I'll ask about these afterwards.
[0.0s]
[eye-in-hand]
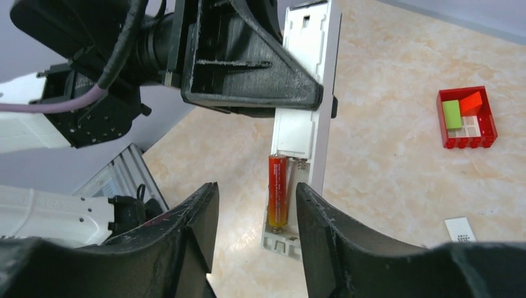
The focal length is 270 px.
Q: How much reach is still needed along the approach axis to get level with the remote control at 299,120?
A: 3.2 cm.
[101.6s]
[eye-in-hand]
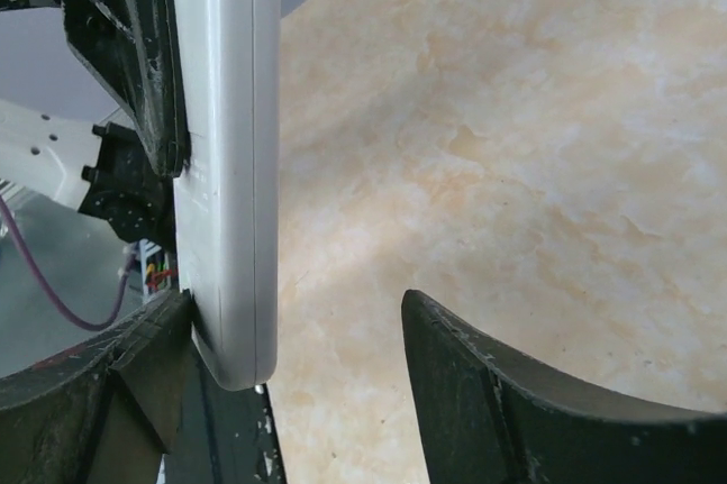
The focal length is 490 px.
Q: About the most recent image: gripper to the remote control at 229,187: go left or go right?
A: Left.
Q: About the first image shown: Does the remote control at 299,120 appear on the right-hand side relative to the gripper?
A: Yes.
